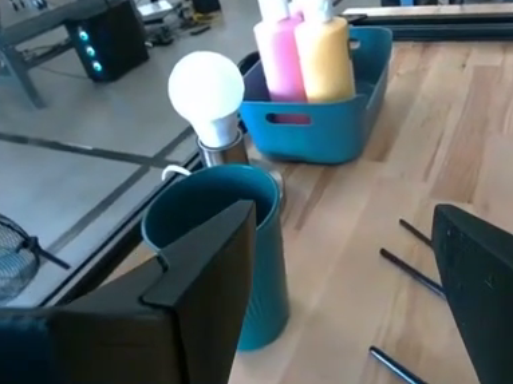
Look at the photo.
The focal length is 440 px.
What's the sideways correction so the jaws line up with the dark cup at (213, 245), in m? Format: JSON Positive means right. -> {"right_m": -0.028}
